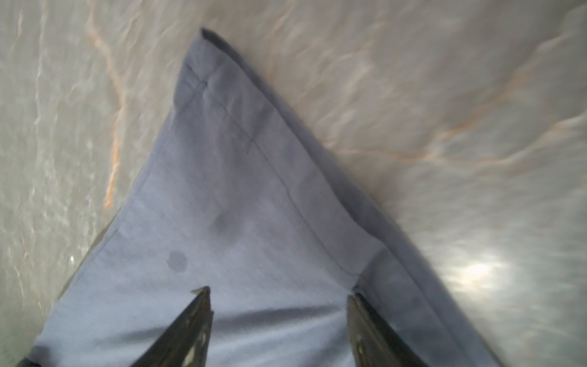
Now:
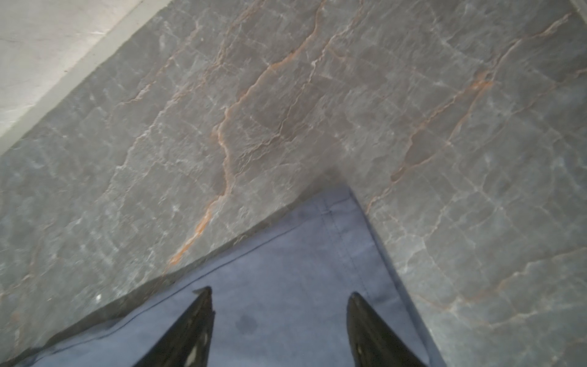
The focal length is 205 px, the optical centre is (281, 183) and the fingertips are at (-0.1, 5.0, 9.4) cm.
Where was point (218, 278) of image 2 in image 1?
[137, 217]
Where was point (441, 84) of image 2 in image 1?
out of view
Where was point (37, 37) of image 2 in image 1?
out of view
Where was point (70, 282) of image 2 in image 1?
[50, 251]
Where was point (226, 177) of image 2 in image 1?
[115, 84]
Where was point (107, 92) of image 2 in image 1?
out of view
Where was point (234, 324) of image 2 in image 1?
[166, 263]
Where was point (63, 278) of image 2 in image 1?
[45, 248]
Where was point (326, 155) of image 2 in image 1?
out of view
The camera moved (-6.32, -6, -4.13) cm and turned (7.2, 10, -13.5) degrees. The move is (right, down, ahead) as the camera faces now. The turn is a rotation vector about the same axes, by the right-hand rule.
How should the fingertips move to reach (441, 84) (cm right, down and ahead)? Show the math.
In image 1: out of view, so can't triangulate
Depth by eye ≈ 12.3 cm
Right of the camera ≈ 9.6 cm
Down from the camera ≈ -5.6 cm
From the fingertips = (right, down, depth) - fingertips = (9.6, -5.6, 12.3) - (-0.1, 5.0, 9.4) = (9.7, -10.6, 2.9) cm
If I closed now, would that point be between the fingertips? no
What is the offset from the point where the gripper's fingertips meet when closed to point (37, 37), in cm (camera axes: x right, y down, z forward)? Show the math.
In image 1: out of view, so can't triangulate
Depth by eye ≈ 16.6 cm
Right of the camera ≈ -19.8 cm
Down from the camera ≈ -11.2 cm
From the fingertips = (right, down, depth) - fingertips = (-19.8, -11.2, 16.6) - (-0.1, 5.0, 9.4) = (-19.7, -16.2, 7.2) cm
If I closed now, would that point be between the fingertips? no
